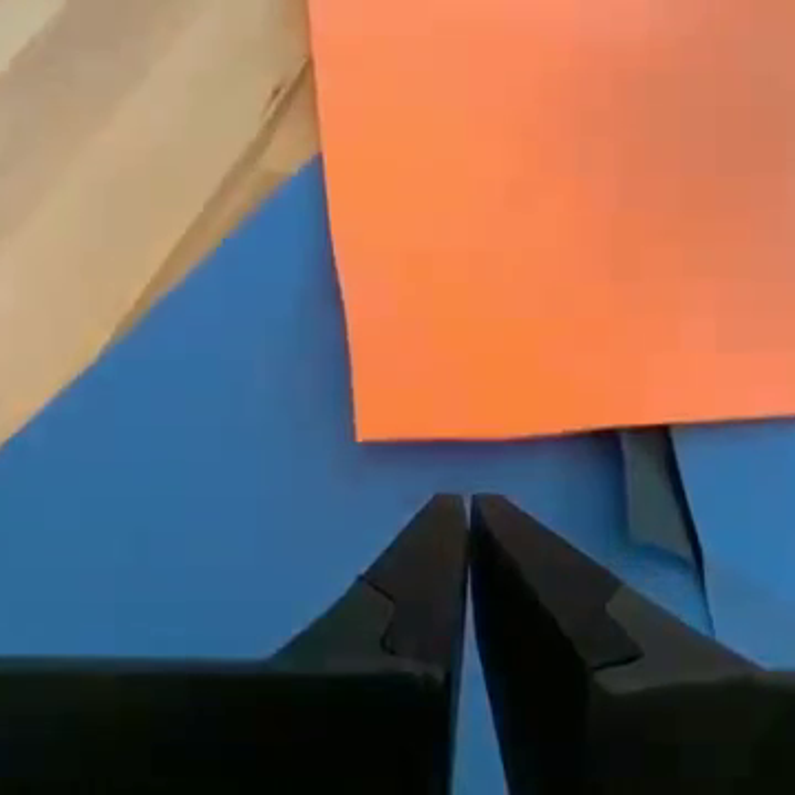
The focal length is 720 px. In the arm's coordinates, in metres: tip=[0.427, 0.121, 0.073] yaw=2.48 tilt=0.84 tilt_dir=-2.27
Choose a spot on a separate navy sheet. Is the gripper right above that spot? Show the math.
Separate navy sheet: pixel (184, 509)
Spot straight below the gripper: (434, 624)
Gap right in the picture ≈ -0.064 m
Gap up in the picture ≈ 0.026 m
Picture right, in the arm's axes = (cos(yaw), sin(yaw)) = (cos(2.48), sin(2.48)) = (-0.789, 0.614)
Picture up, in the arm's axes = (-sin(yaw), cos(yaw)) = (-0.614, -0.789)
Move = gap right · picture right + gap up · picture up = -0.064 · (-0.789, 0.614) + 0.026 · (-0.614, -0.789) = (0.035, -0.060) m
Target = tip + move = (0.427, 0.121) + (0.035, -0.060) = (0.462, 0.061) m
Distance to move = √(0.035² + (-0.060)²) = 0.069 m
Lined up (within 0.02 m)? 0.069 ≥ 0.02, so no
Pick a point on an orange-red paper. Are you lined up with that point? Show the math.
Orange-red paper: pixel (703, 208)
Spot straight below the gripper: (434, 624)
Gap right in the picture ≈ 0.091 m
Gap up in the picture ≈ 0.133 m
Picture right, in the arm's axes = (cos(yaw), sin(yaw)) = (cos(2.48), sin(2.48)) = (-0.789, 0.614)
Picture up, in the arm's axes = (-sin(yaw), cos(yaw)) = (-0.614, -0.789)
Move = gap right · picture right + gap up · picture up = 0.091 · (-0.789, 0.614) + 0.133 · (-0.614, -0.789) = (-0.153, -0.049) m
Target = tip + move = (0.427, 0.121) + (-0.153, -0.049) = (0.274, 0.072) m
Distance to move = √((-0.153)² + (-0.049)²) = 0.161 m
Lined up (within 0.02 m)? 0.161 ≥ 0.02, so no
